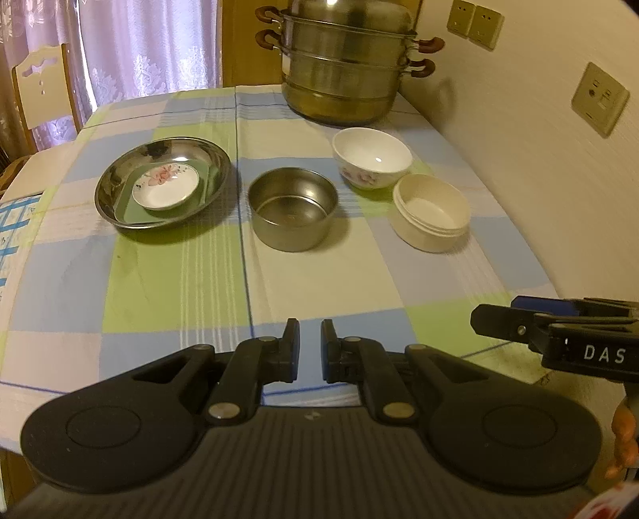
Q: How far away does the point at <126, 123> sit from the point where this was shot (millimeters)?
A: About 540 millimeters.
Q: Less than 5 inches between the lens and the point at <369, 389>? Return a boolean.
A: true
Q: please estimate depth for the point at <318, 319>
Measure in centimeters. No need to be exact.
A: I'd say 32 centimeters.
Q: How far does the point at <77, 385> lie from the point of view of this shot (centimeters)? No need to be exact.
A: Depth: 23 centimeters.
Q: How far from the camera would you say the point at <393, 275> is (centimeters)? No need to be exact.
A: I'd say 36 centimeters.
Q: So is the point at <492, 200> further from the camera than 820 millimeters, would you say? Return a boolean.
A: false
